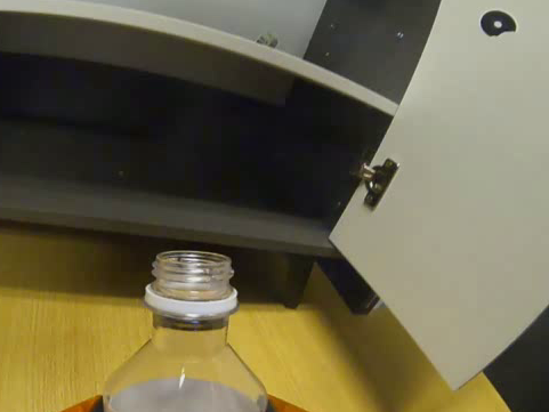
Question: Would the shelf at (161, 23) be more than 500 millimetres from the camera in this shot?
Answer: No

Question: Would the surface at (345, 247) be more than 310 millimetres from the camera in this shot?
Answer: Yes

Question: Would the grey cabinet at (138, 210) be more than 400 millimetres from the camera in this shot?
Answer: No

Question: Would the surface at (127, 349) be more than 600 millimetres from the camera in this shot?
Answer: No

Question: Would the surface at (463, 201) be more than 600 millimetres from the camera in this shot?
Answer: No

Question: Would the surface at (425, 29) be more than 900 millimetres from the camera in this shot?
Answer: No

